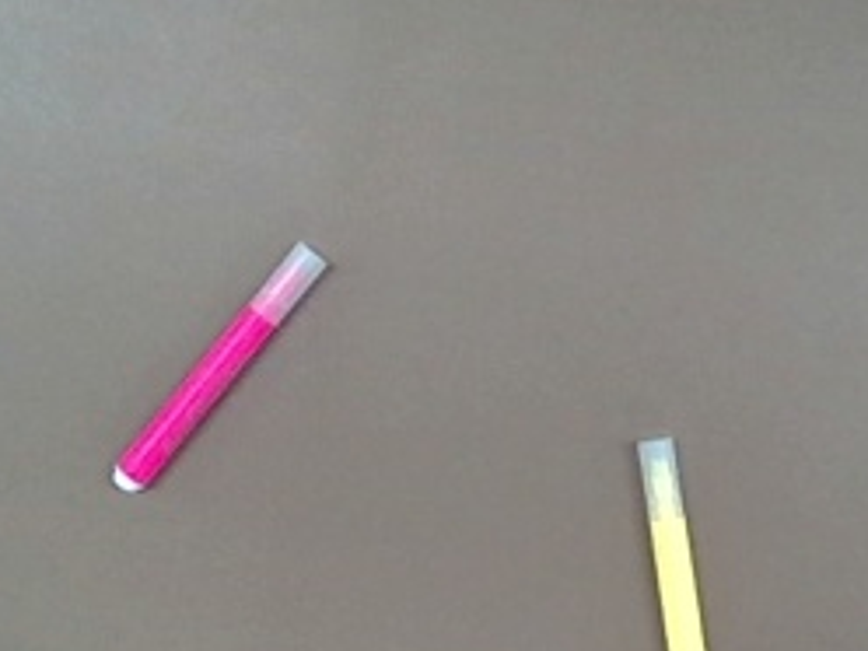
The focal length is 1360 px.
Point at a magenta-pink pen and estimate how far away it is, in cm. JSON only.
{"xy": [302, 267], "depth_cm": 58.3}
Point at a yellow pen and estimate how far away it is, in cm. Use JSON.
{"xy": [659, 460], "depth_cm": 59.2}
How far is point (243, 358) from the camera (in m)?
0.589
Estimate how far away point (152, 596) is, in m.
0.605
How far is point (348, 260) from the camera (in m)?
0.589
